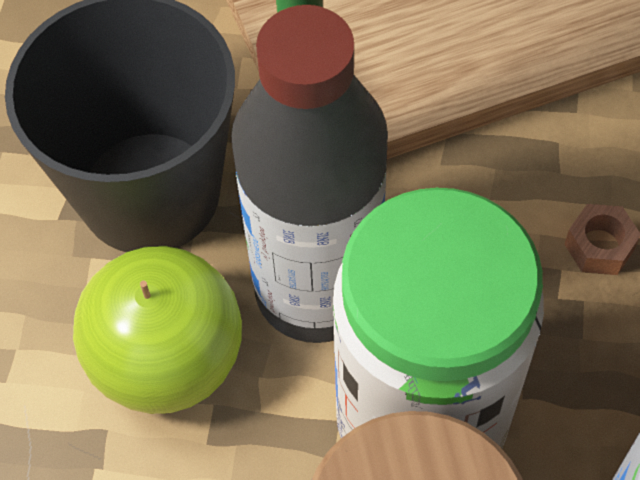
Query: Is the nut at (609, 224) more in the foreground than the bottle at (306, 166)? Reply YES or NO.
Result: NO.
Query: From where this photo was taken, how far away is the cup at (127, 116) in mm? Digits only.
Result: 556
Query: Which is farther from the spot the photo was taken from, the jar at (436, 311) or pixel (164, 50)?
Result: pixel (164, 50)
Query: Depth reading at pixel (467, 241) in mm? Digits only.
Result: 397
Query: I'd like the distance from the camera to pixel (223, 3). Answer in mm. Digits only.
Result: 606
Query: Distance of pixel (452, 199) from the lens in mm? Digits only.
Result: 404
